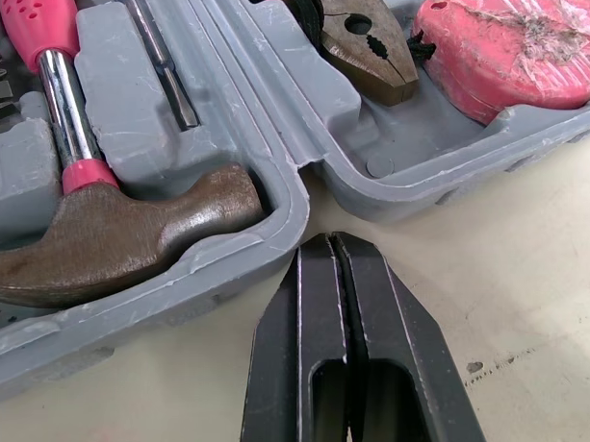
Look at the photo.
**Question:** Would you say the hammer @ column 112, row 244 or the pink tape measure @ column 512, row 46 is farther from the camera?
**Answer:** The pink tape measure.

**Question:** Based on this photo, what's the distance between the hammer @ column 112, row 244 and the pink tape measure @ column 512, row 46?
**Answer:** 4.8 inches.

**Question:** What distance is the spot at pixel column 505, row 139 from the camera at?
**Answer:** 3.9 inches.

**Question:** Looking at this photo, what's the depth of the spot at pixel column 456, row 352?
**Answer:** 3.8 inches.

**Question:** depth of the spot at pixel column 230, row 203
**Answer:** 3.5 inches.

